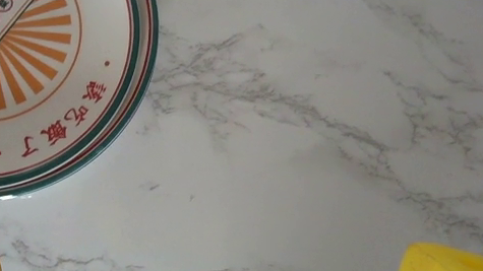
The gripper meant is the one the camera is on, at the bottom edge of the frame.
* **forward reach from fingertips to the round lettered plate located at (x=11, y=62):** 16 centimeters
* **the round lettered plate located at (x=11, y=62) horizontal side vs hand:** left
